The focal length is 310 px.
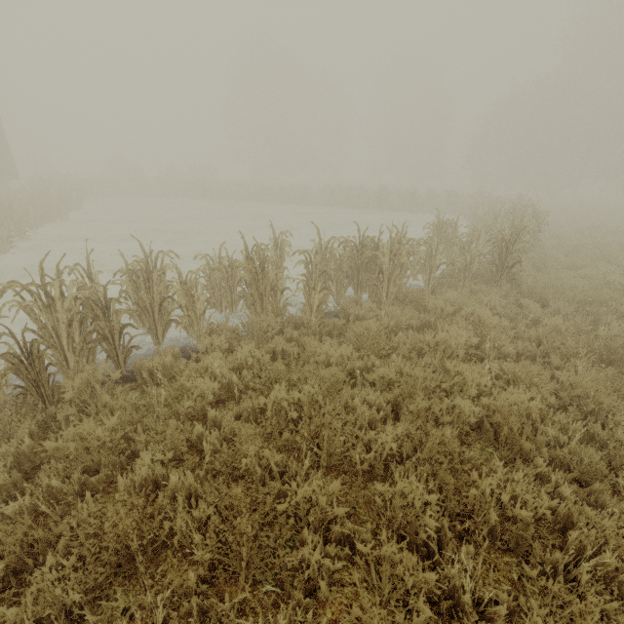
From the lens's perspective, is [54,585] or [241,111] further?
[241,111]

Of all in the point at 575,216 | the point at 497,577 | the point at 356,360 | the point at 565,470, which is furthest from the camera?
the point at 575,216

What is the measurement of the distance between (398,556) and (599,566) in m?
1.78

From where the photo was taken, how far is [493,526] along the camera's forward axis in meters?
2.91

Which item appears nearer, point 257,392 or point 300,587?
point 300,587

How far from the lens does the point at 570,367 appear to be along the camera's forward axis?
5.08 m

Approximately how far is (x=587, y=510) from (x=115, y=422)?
4718mm

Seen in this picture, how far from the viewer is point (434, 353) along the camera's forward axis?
5480mm

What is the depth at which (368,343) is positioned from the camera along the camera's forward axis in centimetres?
526

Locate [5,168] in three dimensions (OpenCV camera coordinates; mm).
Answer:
(-19242, -9024, 19578)

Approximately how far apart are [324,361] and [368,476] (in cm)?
204

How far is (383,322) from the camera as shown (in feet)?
20.7

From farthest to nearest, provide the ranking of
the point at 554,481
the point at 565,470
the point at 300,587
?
the point at 565,470 > the point at 554,481 > the point at 300,587

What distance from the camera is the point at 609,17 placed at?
2870 centimetres

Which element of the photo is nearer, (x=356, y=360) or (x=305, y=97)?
(x=356, y=360)

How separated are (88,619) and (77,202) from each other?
26.1 metres

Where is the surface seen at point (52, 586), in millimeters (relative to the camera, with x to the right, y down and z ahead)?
(-1885, 1991, 2264)

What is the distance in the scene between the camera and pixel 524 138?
34.2 m

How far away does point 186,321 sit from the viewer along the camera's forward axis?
6051 millimetres
